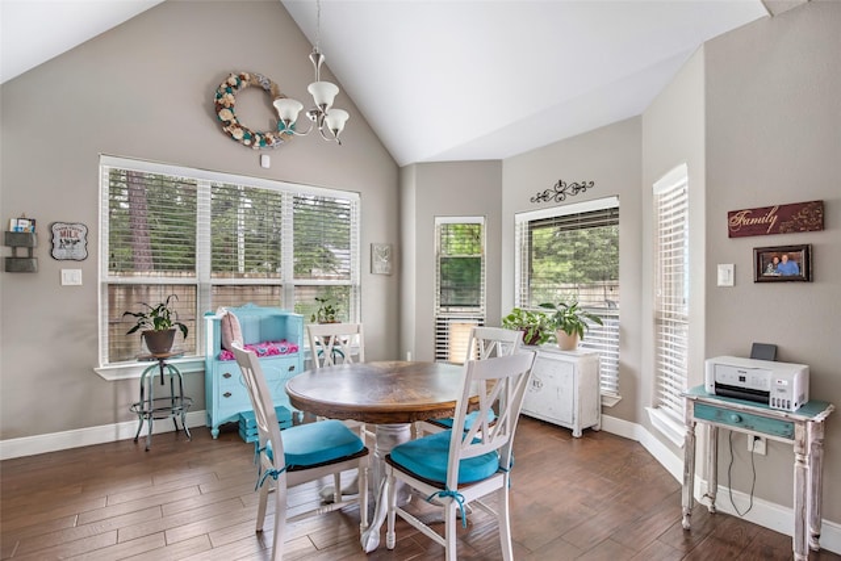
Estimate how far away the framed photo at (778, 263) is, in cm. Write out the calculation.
Edge pixels: (753, 263), (811, 263)
True size ~ 31.5 cm
Size in pixels = 811 - 753 = 58 px
Focal length ~ 430 px
Depth = focal length * true size / size in pixels = 430 * 31.5 / 58 = 233.5 cm
